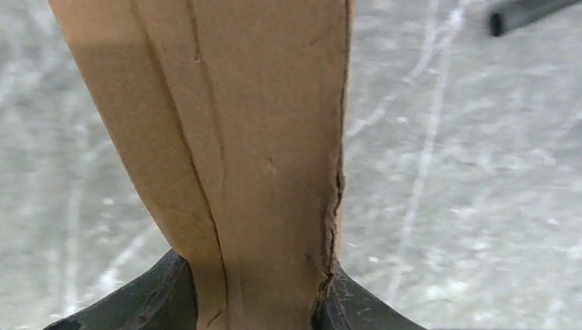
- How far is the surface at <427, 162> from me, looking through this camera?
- 416mm
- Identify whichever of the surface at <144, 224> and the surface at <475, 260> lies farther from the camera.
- The surface at <475, 260>
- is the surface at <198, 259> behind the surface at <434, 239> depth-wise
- No
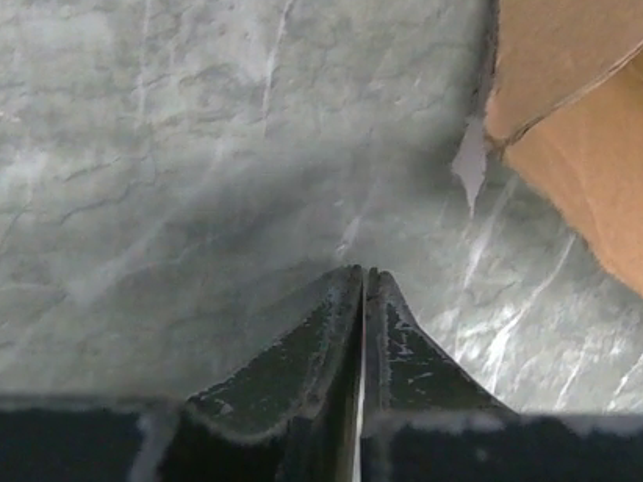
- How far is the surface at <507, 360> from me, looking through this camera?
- 183mm
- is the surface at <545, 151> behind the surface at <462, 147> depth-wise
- No
